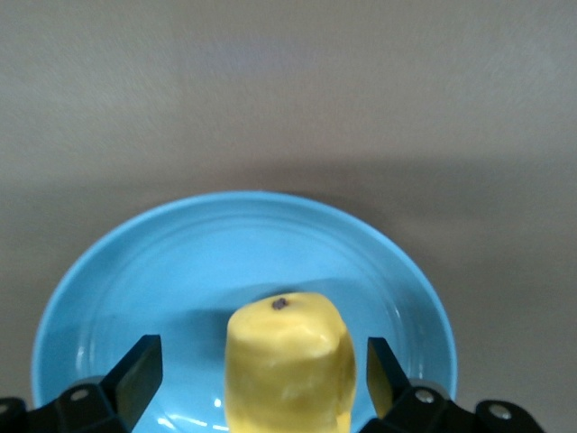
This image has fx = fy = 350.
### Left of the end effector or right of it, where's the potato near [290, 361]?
right

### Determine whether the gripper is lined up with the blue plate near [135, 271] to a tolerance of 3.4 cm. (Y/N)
N

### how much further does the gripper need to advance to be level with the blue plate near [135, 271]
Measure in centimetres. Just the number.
1.3

